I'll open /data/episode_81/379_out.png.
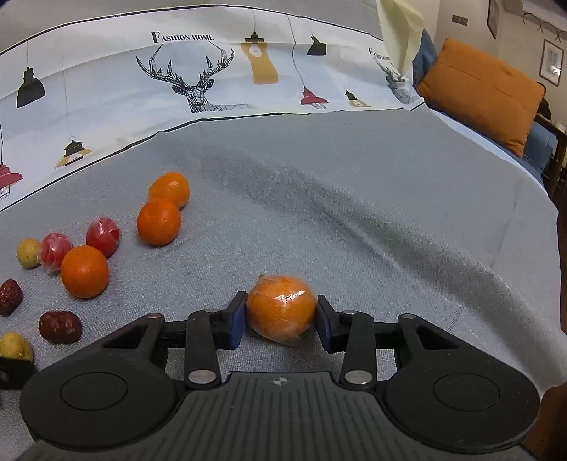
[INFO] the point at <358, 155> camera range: 12.8 inches.
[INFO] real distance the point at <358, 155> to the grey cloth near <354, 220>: 6.0 inches.
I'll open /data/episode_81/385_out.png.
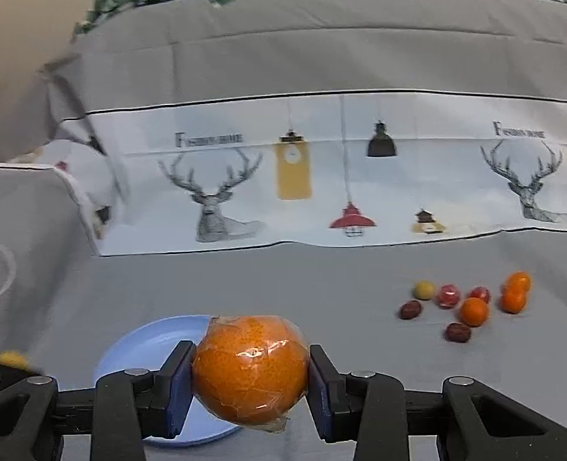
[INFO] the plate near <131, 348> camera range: 19.5 inches.
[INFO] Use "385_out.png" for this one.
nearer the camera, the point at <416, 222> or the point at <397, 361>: The point at <397, 361>.
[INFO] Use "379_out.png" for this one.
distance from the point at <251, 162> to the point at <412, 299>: 7.9 inches.
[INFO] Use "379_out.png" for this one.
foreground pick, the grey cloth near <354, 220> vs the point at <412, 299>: The point at <412, 299>.
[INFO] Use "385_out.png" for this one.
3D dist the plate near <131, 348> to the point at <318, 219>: 16.2 inches.
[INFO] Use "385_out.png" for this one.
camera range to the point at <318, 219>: 31.0 inches.
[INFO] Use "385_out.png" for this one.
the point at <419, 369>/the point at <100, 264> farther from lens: The point at <100, 264>.
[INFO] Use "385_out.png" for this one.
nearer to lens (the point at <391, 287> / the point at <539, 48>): The point at <391, 287>.
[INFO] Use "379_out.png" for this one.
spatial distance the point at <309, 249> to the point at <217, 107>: 14.1 inches.
